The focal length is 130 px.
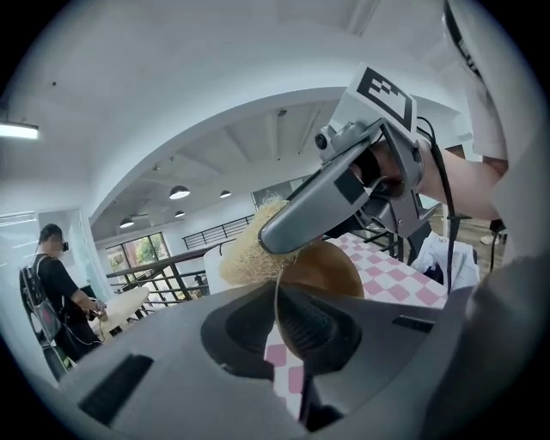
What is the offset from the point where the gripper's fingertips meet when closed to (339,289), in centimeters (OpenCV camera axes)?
(6.4, 2.6, 1.6)

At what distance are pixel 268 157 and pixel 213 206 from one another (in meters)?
4.018

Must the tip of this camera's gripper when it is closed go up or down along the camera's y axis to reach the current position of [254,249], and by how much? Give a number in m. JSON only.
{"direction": "up", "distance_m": 0.027}

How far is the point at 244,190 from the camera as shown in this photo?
676.3cm

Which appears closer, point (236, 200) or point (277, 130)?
point (277, 130)

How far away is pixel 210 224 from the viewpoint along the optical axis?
7025 mm

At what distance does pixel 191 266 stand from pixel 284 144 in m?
7.933

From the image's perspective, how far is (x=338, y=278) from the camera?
0.425 feet

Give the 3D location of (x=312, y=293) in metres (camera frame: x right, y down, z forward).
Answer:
(0.021, 0.042, 0.064)

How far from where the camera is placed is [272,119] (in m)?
3.291

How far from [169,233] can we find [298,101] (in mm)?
8460

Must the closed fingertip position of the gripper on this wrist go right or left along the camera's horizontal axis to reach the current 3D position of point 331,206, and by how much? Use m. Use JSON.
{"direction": "right", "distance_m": 0.037}

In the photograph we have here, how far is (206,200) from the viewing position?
258.65 inches

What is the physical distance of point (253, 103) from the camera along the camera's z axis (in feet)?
3.134

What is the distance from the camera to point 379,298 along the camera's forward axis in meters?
0.371

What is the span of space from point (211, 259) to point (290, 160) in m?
7.336

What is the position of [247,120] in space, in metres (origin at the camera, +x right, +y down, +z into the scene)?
(-0.768, -2.732, 3.089)

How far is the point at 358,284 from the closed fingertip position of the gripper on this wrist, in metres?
0.085

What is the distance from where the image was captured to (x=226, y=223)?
705.7 cm

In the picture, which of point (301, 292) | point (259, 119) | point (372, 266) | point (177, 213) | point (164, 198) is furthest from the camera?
point (177, 213)

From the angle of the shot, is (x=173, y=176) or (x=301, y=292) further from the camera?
(x=173, y=176)

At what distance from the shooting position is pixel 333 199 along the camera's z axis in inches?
3.81

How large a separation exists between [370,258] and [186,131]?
1.814m

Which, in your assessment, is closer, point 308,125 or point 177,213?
point 308,125

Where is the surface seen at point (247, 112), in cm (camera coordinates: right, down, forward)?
(-26.7, -103.2, 103.9)

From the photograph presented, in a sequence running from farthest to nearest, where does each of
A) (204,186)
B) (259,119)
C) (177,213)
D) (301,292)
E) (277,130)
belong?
(204,186), (177,213), (277,130), (259,119), (301,292)

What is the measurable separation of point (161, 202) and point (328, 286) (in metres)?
7.053
